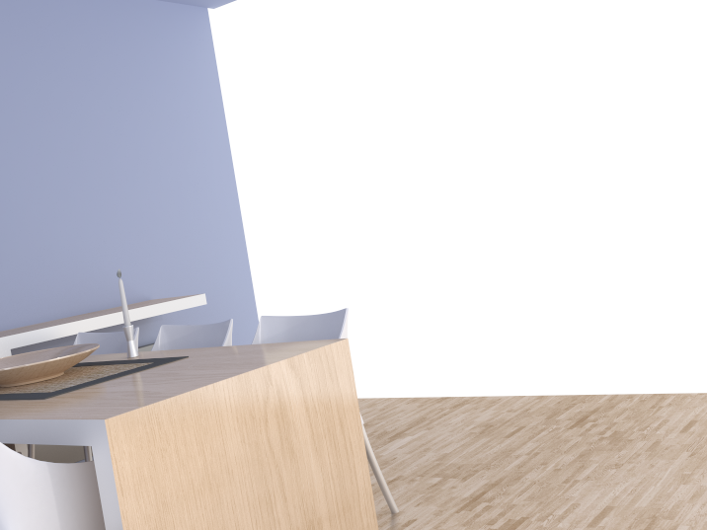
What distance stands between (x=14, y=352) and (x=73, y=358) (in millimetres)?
1664

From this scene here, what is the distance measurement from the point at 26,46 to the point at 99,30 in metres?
0.53

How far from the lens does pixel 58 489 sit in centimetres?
221

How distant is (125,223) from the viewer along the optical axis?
519 cm

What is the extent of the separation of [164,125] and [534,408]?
2836mm

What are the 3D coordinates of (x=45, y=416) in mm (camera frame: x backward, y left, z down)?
(-2333, 810, 400)

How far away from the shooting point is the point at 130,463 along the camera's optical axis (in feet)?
7.21

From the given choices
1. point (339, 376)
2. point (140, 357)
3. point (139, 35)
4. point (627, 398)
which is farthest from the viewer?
point (139, 35)

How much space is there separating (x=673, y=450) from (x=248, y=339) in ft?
10.3

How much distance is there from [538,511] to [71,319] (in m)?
2.65

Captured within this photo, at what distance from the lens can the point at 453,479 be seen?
11.8 feet

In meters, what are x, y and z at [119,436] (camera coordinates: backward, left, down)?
(-2.18, 0.58, 0.42)

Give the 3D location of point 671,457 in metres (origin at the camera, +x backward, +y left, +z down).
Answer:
(-3.41, -1.24, 0.75)

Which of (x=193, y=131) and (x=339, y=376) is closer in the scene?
(x=339, y=376)

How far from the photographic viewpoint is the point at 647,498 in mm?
3010

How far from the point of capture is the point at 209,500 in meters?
2.39

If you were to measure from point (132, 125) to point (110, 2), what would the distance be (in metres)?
0.75

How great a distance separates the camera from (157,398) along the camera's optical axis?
2.34 meters

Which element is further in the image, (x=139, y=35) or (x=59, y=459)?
(x=139, y=35)

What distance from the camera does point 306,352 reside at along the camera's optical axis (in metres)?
2.77

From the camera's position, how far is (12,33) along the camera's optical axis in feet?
15.5

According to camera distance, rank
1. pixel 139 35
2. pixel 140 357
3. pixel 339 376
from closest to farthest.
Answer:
1. pixel 339 376
2. pixel 140 357
3. pixel 139 35

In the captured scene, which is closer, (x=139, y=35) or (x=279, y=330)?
(x=279, y=330)
